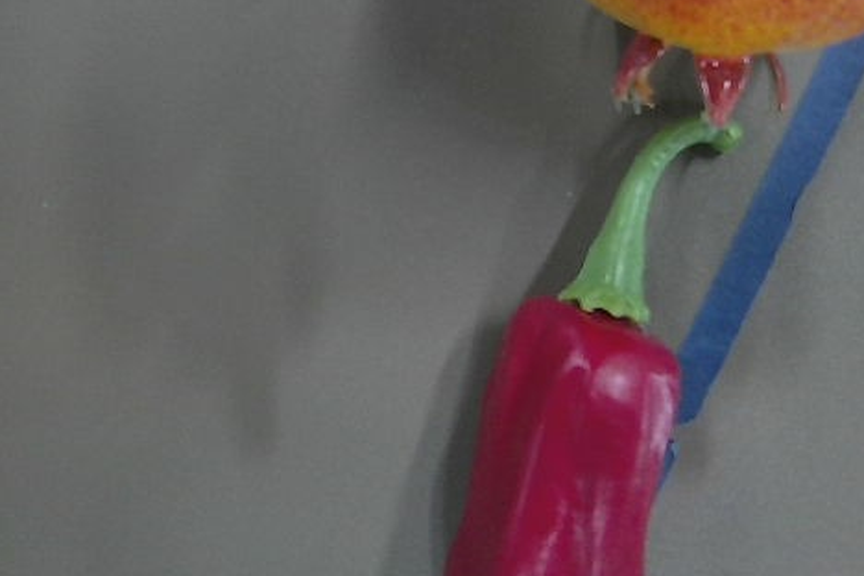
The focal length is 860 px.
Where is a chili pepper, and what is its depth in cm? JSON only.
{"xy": [582, 390], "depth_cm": 15.2}
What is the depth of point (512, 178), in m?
0.19
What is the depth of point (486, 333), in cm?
19.0
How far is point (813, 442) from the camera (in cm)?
18.6
